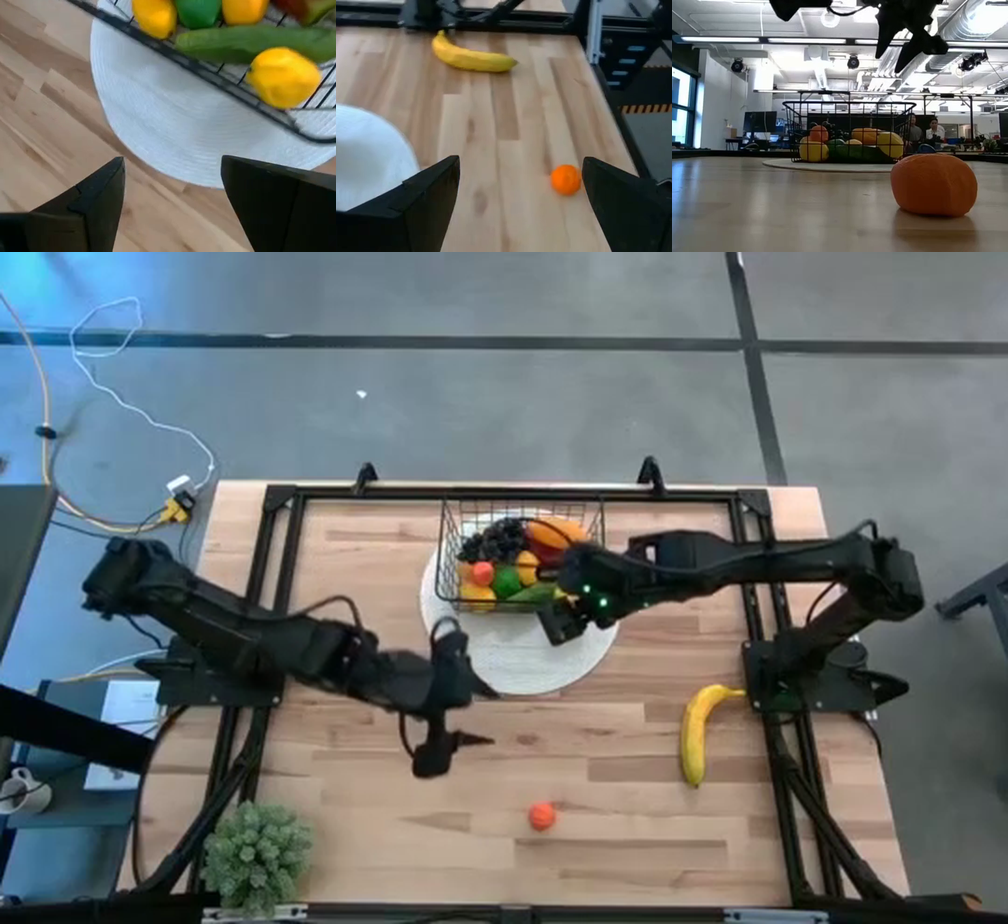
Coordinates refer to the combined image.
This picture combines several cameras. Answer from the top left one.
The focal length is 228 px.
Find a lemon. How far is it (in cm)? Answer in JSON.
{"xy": [283, 75], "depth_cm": 19.5}
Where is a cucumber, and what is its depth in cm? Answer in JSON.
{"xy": [254, 42], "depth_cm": 23.1}
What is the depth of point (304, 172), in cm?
7.1
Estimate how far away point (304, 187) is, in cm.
5.8
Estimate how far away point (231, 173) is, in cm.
9.5
